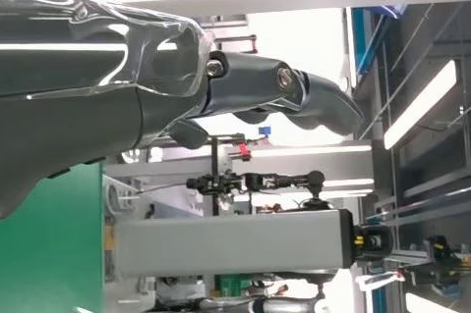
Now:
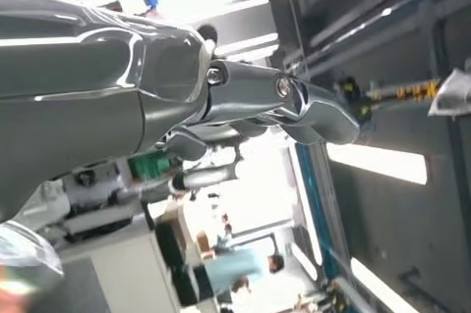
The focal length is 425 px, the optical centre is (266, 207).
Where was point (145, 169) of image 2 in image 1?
[228, 284]
